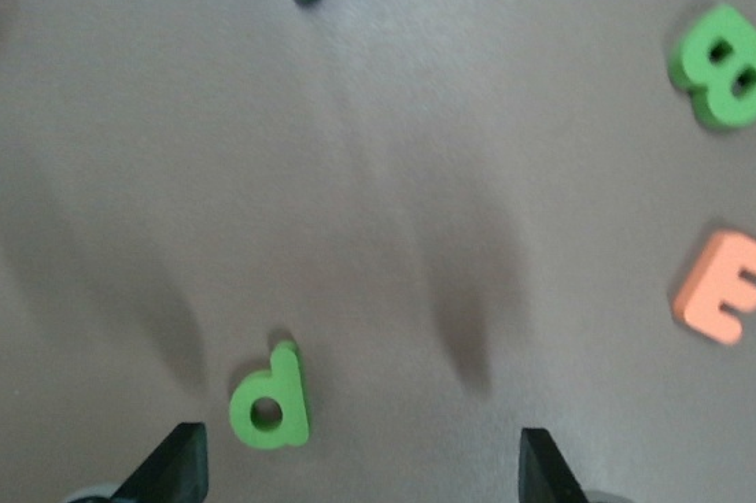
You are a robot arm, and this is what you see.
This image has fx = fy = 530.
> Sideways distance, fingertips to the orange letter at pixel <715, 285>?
10.8 centimetres right
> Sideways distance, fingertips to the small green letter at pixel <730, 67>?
10.7 centimetres right
